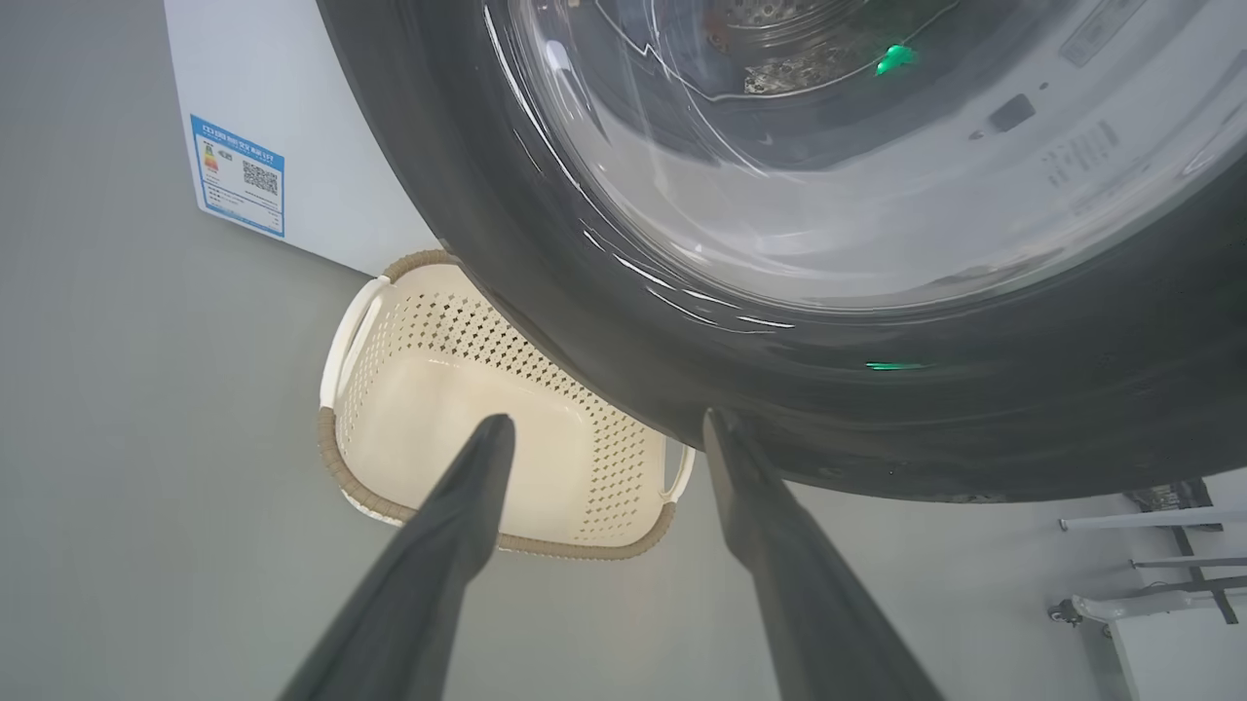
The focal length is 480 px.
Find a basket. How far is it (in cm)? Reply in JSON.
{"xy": [431, 366], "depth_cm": 47.9}
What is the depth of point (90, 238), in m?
0.364
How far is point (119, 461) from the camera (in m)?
0.319
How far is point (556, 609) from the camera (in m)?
0.430
